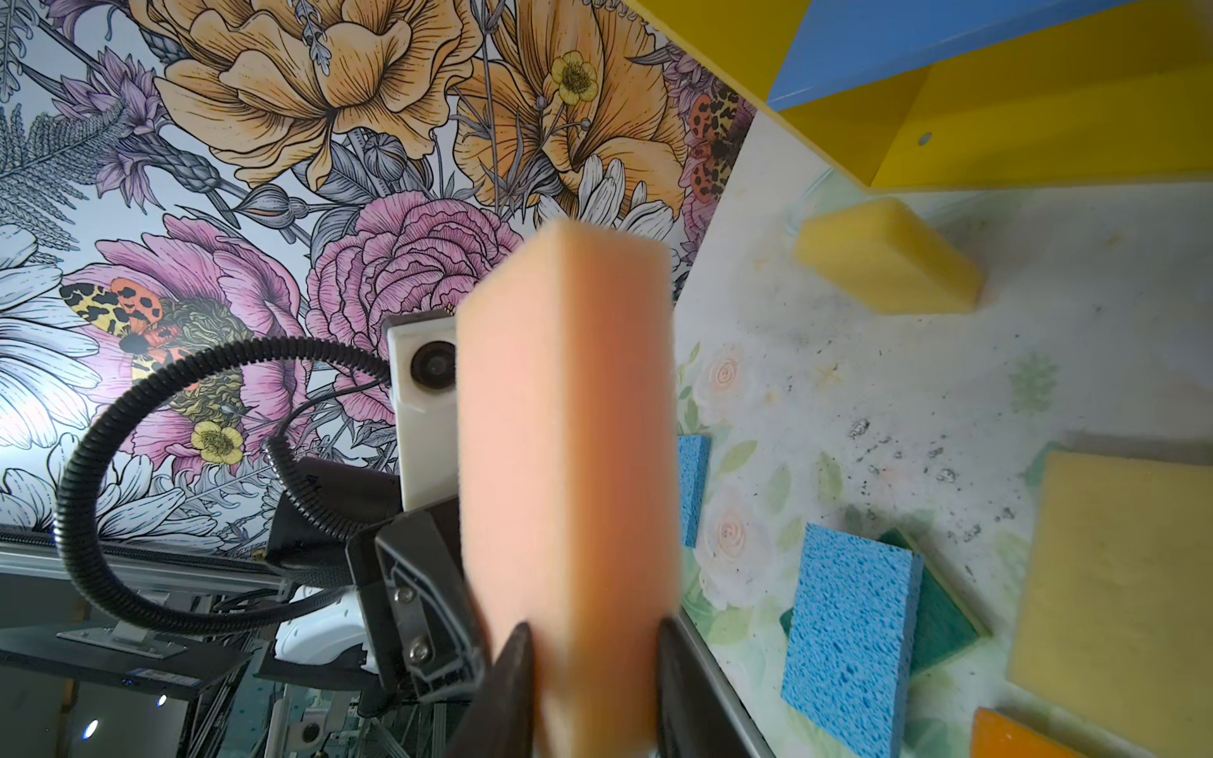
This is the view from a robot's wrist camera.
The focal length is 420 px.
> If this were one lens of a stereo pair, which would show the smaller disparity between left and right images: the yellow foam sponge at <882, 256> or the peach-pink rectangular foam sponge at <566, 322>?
the yellow foam sponge
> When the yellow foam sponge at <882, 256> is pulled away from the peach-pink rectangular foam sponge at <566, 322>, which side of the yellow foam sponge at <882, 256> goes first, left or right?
right
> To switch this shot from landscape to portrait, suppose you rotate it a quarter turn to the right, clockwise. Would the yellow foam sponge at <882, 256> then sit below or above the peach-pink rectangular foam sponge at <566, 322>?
below
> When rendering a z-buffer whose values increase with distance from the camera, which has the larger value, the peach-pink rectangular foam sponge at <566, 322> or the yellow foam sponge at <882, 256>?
the yellow foam sponge
